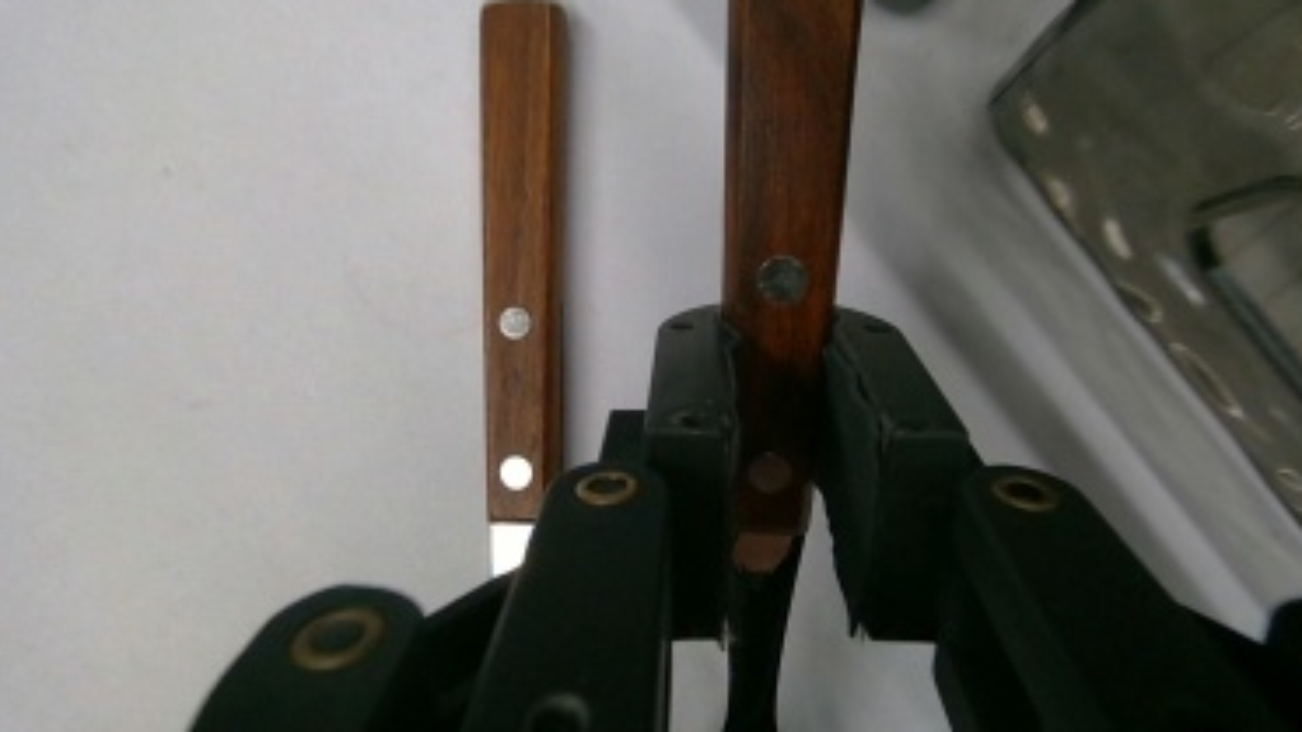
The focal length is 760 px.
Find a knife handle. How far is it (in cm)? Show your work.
Location: (523, 22)
Opposite edges: (523, 1), (523, 520)
Span in pixels = 520 − 1 = 519 px
Actual span ≈ 9.6 cm
Distance = focal length × actual span / span in pixels = 760 × 9.6 / 519 = 14.1 cm
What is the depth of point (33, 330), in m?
0.15
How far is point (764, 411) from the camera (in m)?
0.09
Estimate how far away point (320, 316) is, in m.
0.15
